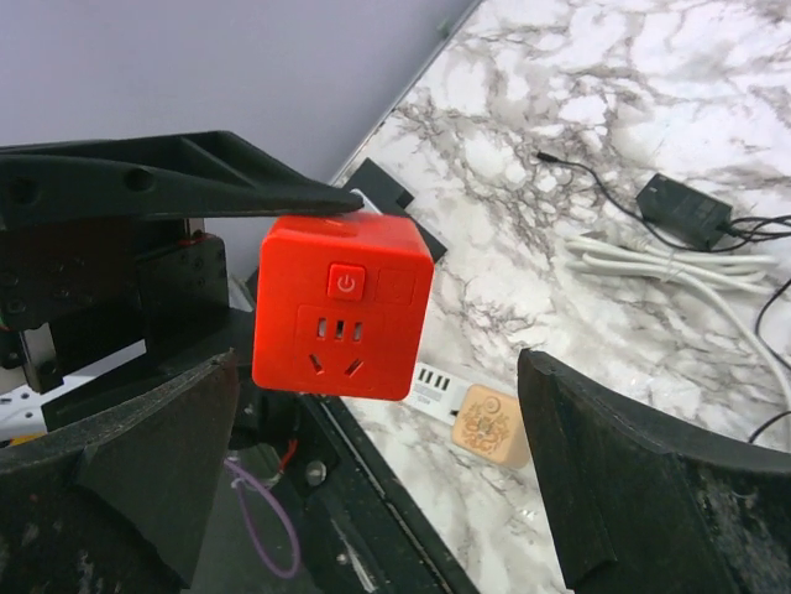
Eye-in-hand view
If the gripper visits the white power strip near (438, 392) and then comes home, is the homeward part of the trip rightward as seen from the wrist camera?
no
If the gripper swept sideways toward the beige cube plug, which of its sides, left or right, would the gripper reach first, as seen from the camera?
left
